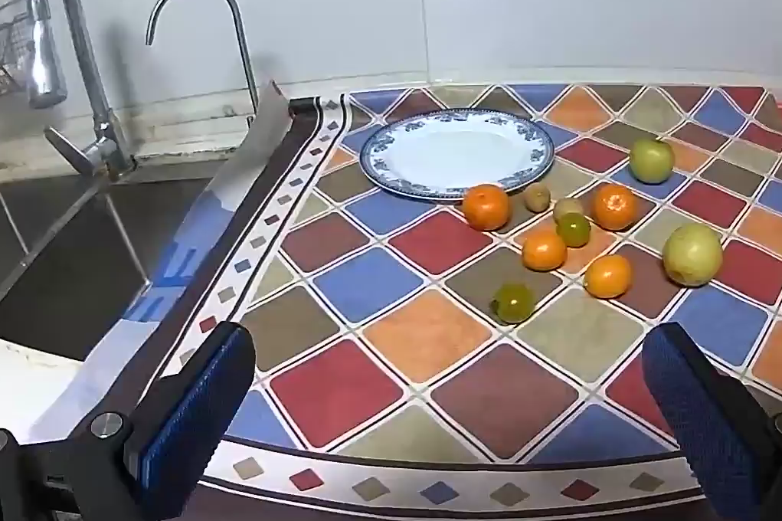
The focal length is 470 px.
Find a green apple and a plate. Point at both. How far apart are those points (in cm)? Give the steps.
Green apple: at (651, 160), depth ≈ 44.6 cm
Plate: at (443, 153), depth ≈ 54.4 cm
Gap in the image plane ≈ 21.2 cm
Depth gap = 54.4 - 44.6 = 9.8 cm
Total distance = √(gap in the image plane² + depth gap²) = √(21.2² + 9.8²) = 23.4 cm
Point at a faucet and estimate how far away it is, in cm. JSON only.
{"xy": [51, 94], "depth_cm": 33.9}
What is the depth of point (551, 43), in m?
0.61
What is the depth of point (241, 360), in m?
0.09
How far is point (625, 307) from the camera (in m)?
0.32
